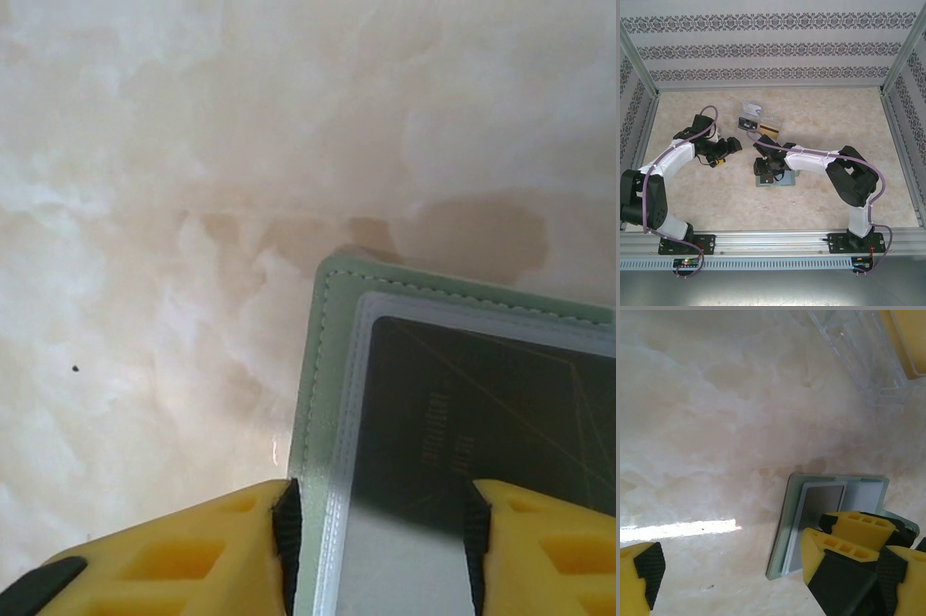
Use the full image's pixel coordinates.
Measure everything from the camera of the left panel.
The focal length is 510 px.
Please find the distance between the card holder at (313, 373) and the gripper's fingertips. about 3.4 cm
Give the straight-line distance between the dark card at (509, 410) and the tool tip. about 3.0 cm
